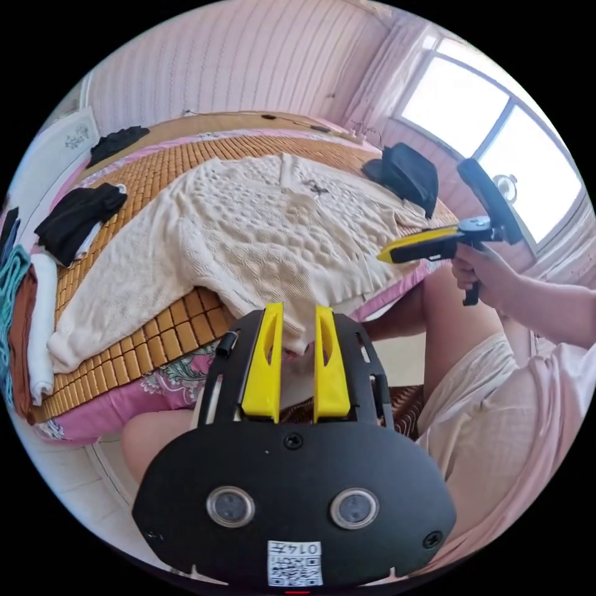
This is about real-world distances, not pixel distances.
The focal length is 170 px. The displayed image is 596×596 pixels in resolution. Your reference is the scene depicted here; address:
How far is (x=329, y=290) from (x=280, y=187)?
11.65 inches

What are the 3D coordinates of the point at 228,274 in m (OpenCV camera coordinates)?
(-0.104, -0.044, 0.240)

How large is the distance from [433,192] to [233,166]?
79.1cm

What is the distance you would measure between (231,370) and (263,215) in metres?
0.318

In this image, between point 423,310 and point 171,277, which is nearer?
point 171,277

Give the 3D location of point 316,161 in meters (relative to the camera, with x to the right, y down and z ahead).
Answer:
(0.066, -0.550, 0.540)

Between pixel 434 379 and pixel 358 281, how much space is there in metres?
0.263

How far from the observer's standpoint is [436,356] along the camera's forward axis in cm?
30.6

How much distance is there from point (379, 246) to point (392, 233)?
9.0 centimetres

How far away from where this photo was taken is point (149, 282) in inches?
8.39

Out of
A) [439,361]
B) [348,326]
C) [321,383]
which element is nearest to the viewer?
[321,383]

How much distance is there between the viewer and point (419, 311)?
1.448 feet

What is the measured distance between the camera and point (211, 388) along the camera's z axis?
0.213ft

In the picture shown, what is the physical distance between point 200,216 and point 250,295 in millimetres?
198

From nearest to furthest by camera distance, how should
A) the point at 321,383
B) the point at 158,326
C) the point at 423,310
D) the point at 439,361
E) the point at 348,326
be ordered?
the point at 321,383, the point at 348,326, the point at 158,326, the point at 439,361, the point at 423,310

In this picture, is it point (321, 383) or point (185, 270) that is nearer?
point (321, 383)

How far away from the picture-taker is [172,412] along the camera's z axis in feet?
0.611

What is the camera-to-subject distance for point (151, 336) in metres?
0.192

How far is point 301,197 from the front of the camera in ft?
1.218

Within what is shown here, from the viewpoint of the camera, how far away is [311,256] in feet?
0.993

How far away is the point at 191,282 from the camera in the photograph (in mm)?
221

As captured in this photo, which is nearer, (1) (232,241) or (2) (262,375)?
(2) (262,375)

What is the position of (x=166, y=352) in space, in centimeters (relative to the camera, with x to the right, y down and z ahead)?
(-18.0, 6.5, 19.1)
